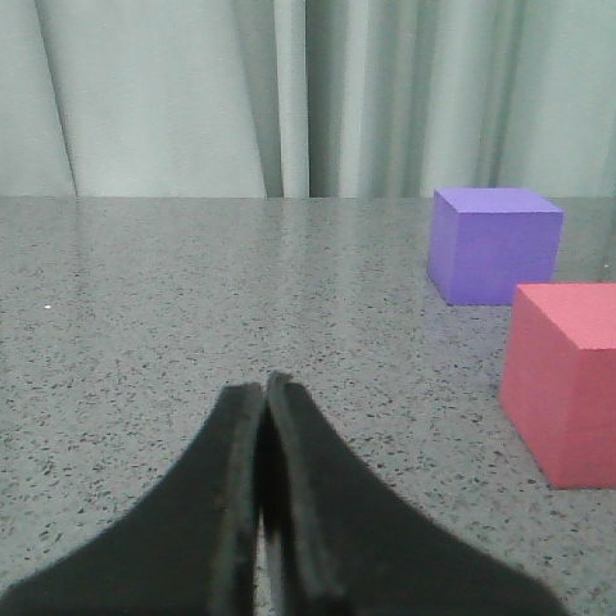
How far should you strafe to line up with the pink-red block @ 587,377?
Right 0.115 meters
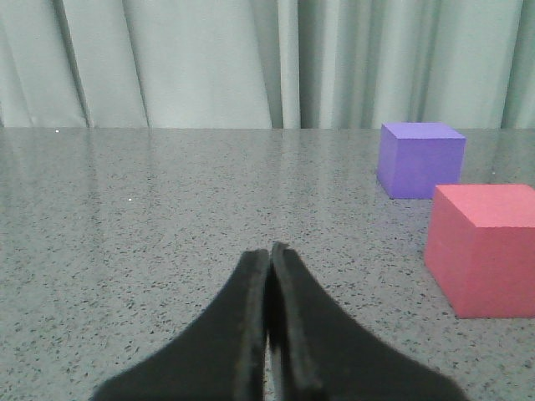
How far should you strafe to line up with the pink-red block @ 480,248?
Right 0.115 meters
